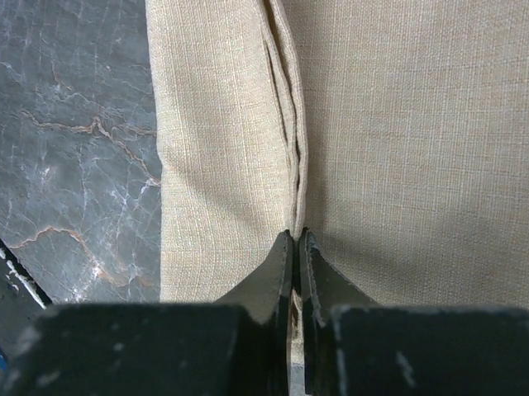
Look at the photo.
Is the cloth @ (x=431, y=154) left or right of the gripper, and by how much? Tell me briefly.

Around 1.9 inches right.

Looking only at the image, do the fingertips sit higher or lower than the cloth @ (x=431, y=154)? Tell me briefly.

In the image, the fingertips appear lower than the cloth @ (x=431, y=154).

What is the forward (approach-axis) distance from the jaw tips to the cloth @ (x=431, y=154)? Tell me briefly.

0.5 inches more.

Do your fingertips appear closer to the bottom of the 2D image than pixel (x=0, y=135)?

Yes.

